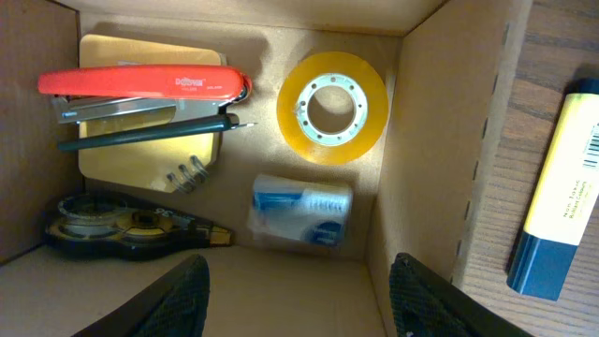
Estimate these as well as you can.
- Gripper-view vertical move to the yellow tape roll at column 329, row 69: up
- the yellow highlighter at column 566, row 192 ahead of fingertips along the tool axis: 6.3 cm
- required lateral move for the yellow tape roll at column 329, row 69: right
- the yellow highlighter at column 566, row 192 left or right of hand: right
